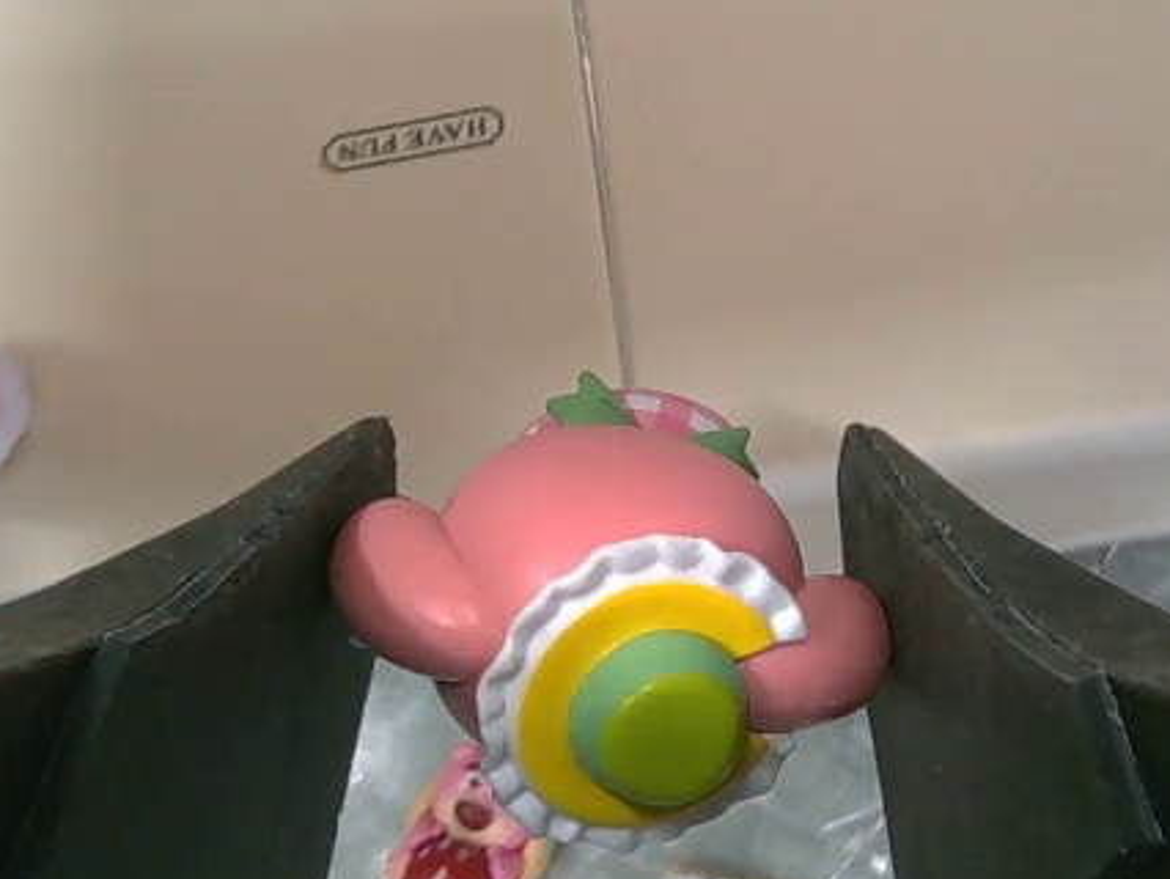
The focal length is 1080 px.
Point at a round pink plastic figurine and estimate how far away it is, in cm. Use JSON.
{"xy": [613, 611], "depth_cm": 9.8}
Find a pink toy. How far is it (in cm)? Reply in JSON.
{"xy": [465, 869], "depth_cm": 35.5}
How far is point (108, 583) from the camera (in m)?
0.088
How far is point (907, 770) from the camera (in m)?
0.108
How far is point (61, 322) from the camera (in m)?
0.232
